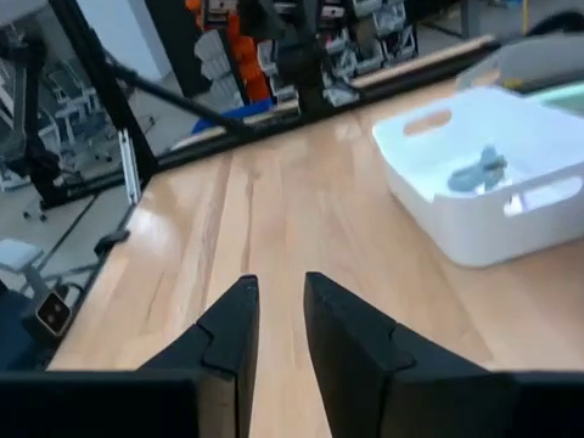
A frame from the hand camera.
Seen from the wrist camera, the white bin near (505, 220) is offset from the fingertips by 200 millimeters right.
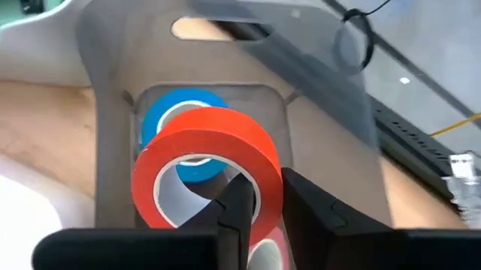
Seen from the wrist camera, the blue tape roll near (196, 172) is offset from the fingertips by 39 millimeters left.
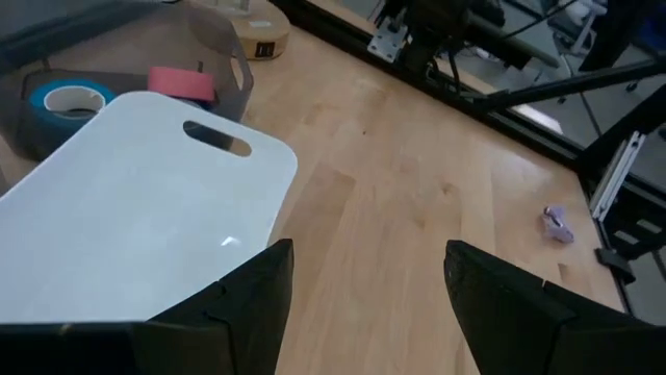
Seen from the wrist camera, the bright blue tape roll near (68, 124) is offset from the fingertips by 227 millimeters left.
